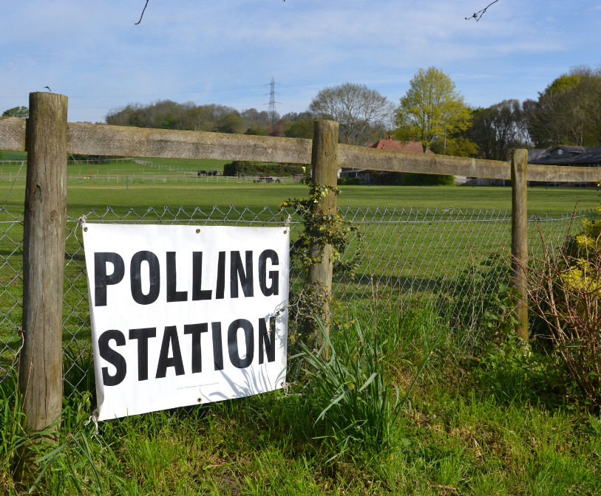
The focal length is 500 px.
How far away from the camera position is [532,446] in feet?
8.95

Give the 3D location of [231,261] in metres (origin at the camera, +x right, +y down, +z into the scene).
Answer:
(-0.37, 0.07, 2.70)

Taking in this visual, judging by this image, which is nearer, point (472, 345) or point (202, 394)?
point (202, 394)

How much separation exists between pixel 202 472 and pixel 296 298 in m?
1.11

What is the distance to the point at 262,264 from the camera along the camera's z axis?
2828 mm

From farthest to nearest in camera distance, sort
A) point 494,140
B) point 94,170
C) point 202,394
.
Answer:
1. point 494,140
2. point 94,170
3. point 202,394

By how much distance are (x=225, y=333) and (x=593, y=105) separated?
6971 centimetres

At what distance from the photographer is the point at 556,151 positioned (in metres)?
60.8

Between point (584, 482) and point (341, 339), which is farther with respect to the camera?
point (341, 339)

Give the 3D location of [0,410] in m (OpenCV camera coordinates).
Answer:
(-1.36, 0.73, 2.28)

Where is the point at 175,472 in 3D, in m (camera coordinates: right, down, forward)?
(-0.56, 1.01, 2.27)

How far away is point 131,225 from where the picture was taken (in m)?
2.37

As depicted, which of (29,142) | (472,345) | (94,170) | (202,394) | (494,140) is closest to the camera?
(29,142)

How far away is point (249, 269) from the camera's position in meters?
2.77

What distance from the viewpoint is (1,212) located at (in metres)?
13.8

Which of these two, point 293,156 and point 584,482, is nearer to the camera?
point 584,482

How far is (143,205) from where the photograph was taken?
21.2 metres

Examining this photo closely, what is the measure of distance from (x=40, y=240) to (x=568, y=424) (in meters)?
3.03

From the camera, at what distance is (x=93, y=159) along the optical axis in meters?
3.75

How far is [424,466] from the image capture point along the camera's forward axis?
2461 millimetres

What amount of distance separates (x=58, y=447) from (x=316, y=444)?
3.95ft

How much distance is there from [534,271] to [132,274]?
2.66 meters

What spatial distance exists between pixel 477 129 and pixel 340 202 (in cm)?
6207
